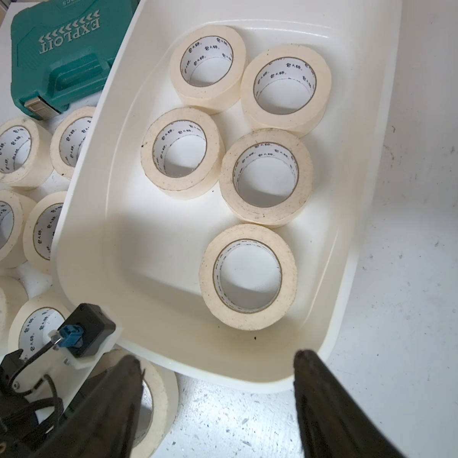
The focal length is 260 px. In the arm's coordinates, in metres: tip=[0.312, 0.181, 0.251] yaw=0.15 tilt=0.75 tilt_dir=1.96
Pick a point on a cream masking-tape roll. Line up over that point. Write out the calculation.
Cream masking-tape roll: pixel (290, 65)
Going straight down, the gripper lands at: (251, 322)
Gap right in the picture ~ 0.063 m
Gap up in the picture ~ 0.319 m
Picture right, in the arm's axes = (cos(yaw), sin(yaw)) = (cos(0.15), sin(0.15)) = (0.989, 0.149)
Picture up, in the arm's axes = (-sin(yaw), cos(yaw)) = (-0.149, 0.989)
Move = gap right * picture right + gap up * picture up = 0.063 * (0.989, 0.149) + 0.319 * (-0.149, 0.989) = (0.015, 0.325) m
Target = tip + move = (0.312, 0.181) + (0.015, 0.325) = (0.327, 0.506) m
Length of the move = sqrt(0.015**2 + 0.325**2) = 0.325 m
Already lined up (within 0.02 m)? 0.325 >= 0.02, so no
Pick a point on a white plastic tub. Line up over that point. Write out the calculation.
White plastic tub: pixel (132, 239)
Going straight down, the gripper lands at: (251, 322)
Gap right in the picture ~ -0.174 m
Gap up in the picture ~ 0.102 m
Picture right, in the arm's axes = (cos(yaw), sin(yaw)) = (cos(0.15), sin(0.15)) = (0.989, 0.149)
Picture up, in the arm's axes = (-sin(yaw), cos(yaw)) = (-0.149, 0.989)
Move = gap right * picture right + gap up * picture up = -0.174 * (0.989, 0.149) + 0.102 * (-0.149, 0.989) = (-0.187, 0.075) m
Target = tip + move = (0.312, 0.181) + (-0.187, 0.075) = (0.125, 0.256) m
Length of the move = sqrt((-0.187)**2 + 0.075**2) = 0.201 m
Already lined up (within 0.02 m)? 0.201 >= 0.02, so no
